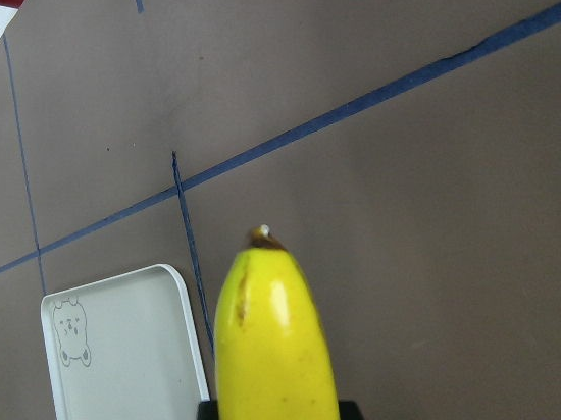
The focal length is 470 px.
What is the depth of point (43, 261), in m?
0.763
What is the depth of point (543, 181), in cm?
26.1
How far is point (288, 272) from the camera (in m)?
0.144
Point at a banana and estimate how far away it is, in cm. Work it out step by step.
Position in the image: (273, 368)
Edges: (215, 325), (319, 321)
Apparent size = √((319 − 215)² + (325 − 321)²) = 104 px
Actual size ≈ 3.1 cm
Distance = focal length × actual size ÷ apparent size = 470 × 3.1 ÷ 104 = 14.0 cm
